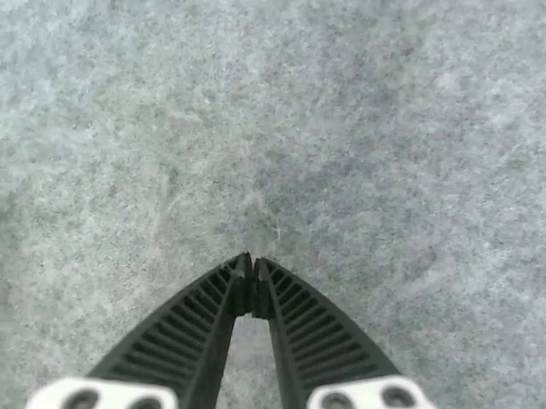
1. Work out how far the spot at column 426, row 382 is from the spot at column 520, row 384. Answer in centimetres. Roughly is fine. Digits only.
3
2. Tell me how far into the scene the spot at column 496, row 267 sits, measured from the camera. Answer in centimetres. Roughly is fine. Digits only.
14
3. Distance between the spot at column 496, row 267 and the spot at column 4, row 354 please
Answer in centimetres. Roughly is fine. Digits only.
21
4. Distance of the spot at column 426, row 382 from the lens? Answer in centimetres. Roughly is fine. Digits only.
14
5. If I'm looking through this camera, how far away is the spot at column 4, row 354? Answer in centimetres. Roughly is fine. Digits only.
17
